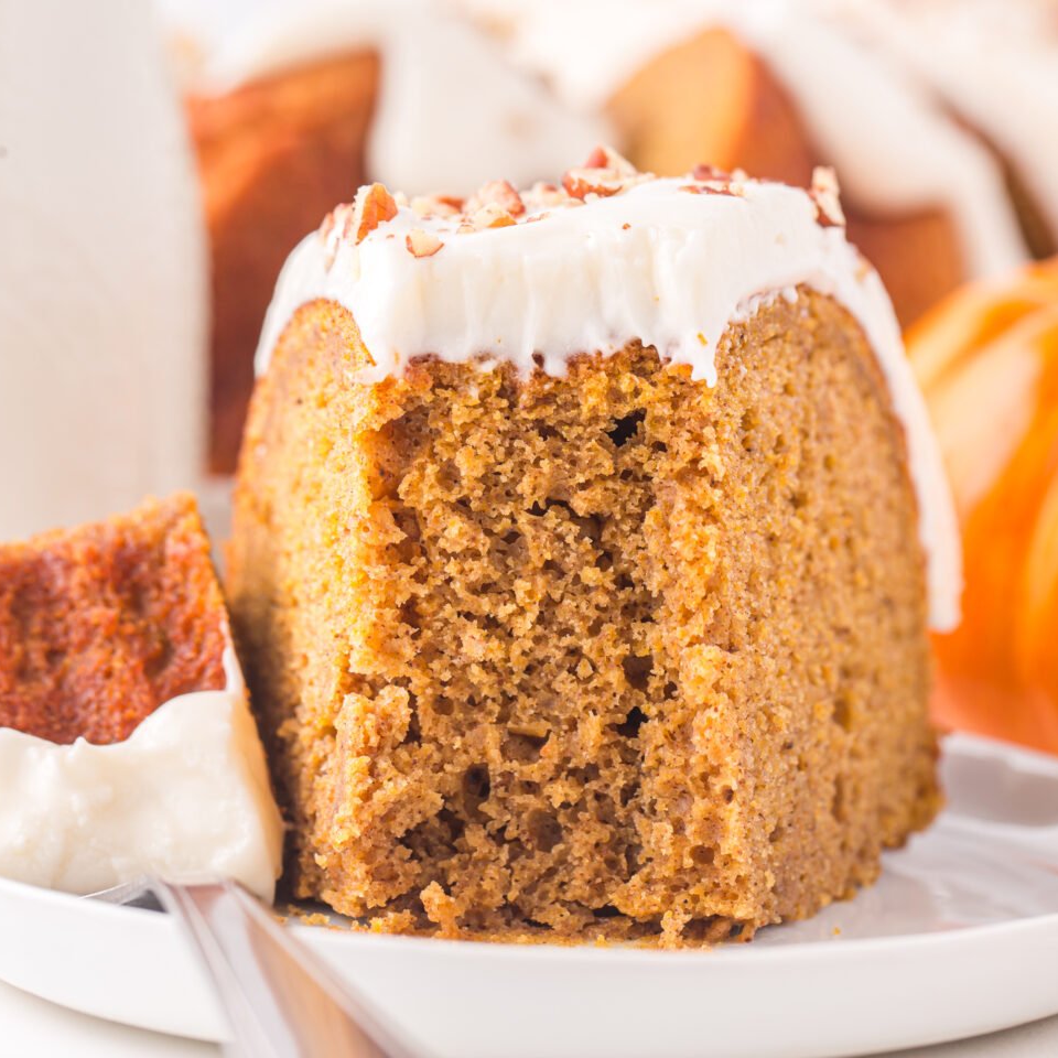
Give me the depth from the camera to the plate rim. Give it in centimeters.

29.2

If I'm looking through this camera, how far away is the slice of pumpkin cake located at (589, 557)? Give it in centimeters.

30.8

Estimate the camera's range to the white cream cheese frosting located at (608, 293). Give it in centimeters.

30.0

